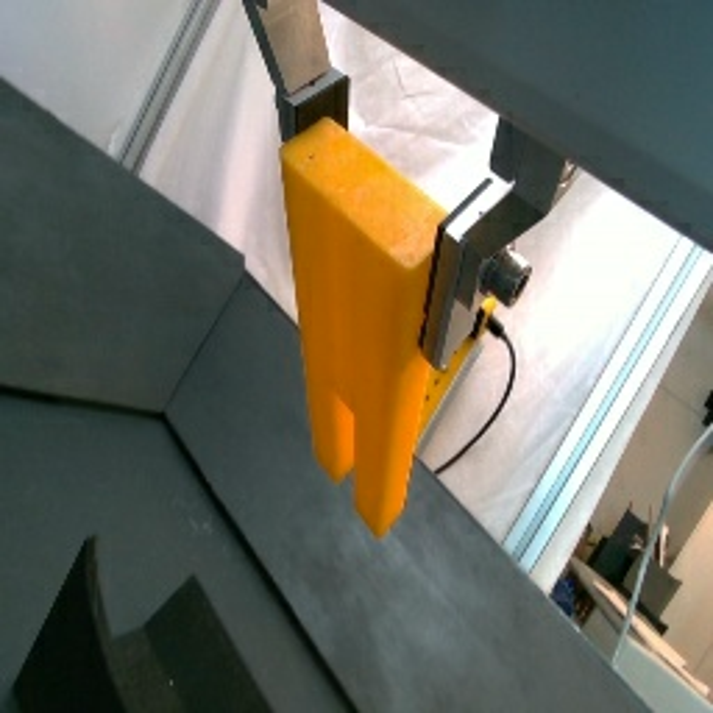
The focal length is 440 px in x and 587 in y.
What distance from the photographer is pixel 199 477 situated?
0.485m

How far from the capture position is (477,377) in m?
0.611

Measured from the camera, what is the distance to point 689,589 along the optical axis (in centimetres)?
377.3

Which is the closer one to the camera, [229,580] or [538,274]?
[229,580]

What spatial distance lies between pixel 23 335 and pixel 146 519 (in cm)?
16.3

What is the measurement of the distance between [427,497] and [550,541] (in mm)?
157

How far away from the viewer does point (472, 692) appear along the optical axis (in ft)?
1.279

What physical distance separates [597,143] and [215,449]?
1.575ft

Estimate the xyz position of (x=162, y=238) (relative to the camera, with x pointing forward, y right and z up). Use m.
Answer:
(0.533, -0.227, 0.112)

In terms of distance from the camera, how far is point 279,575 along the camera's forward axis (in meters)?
0.426

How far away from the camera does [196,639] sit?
0.948 feet

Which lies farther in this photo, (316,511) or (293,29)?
(316,511)

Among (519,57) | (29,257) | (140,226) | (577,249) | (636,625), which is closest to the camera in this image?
(519,57)

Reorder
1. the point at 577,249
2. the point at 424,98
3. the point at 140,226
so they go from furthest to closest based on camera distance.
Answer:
the point at 424,98, the point at 577,249, the point at 140,226

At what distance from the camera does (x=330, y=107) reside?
0.135 metres

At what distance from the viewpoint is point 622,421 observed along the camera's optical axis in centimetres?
51.0

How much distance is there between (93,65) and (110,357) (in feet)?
2.198

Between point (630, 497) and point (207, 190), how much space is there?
4.714 m

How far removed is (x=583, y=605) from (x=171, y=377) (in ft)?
3.869

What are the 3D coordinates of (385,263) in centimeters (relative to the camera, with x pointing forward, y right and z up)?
(11.2, 1.0, 1.9)

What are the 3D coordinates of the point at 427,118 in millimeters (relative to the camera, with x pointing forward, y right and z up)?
(705, 129, 294)

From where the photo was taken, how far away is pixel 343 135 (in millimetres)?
130

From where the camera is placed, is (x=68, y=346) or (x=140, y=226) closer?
(x=68, y=346)
